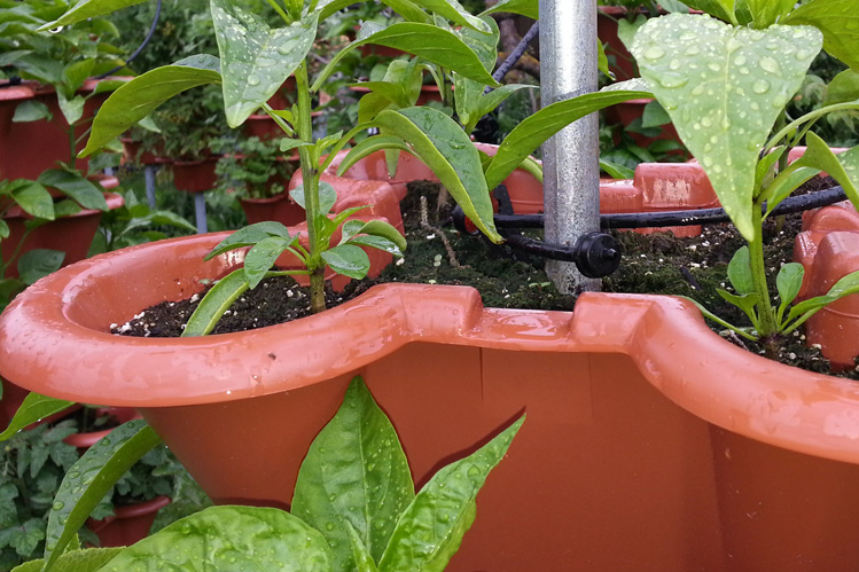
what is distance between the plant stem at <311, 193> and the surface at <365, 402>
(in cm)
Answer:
Estimated: 7.5 centimetres.
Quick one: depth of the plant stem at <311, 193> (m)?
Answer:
The depth is 0.368 metres.
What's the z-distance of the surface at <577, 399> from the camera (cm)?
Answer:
Looks like 33.0 centimetres.
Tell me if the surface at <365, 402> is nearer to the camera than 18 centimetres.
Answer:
No
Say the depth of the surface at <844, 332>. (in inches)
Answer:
13.6 inches, roughly.
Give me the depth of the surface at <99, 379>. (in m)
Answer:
Roughly 0.311 metres.
